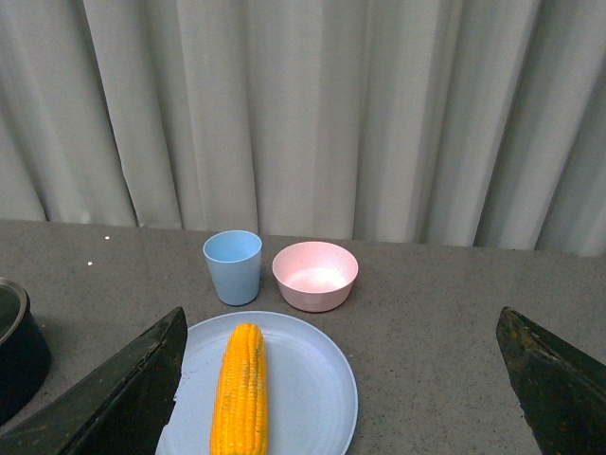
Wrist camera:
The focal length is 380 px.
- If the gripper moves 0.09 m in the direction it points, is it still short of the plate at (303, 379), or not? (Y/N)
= Y.
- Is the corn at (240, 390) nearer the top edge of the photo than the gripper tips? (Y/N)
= N.
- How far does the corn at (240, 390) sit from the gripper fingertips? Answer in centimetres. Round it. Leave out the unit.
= 27
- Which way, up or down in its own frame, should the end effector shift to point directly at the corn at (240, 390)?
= down
